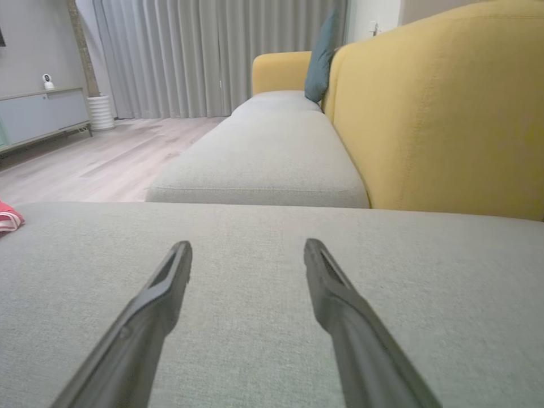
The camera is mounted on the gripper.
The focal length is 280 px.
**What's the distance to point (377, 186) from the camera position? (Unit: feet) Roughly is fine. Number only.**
2

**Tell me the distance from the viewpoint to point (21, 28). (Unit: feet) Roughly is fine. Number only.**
8

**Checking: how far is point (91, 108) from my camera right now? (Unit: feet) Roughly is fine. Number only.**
10

